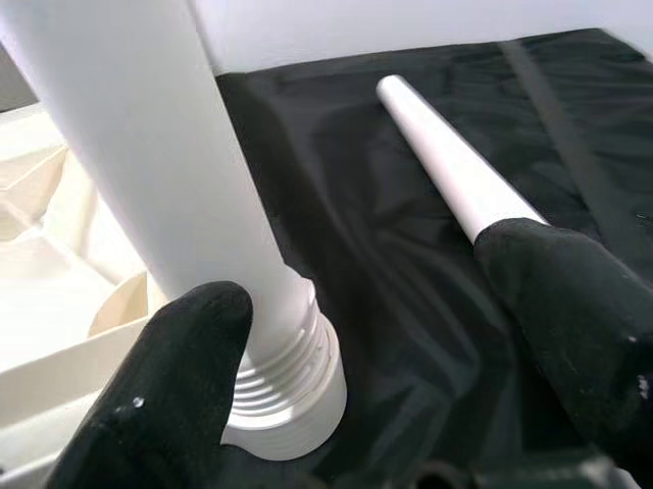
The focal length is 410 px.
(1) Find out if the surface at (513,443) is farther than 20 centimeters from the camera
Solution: no
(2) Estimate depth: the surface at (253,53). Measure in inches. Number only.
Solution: 17.7
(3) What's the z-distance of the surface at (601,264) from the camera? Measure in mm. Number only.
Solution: 68
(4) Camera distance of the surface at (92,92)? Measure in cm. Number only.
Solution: 6.9
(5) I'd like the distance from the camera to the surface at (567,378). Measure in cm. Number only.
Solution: 6.8
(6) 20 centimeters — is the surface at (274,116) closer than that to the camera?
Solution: no
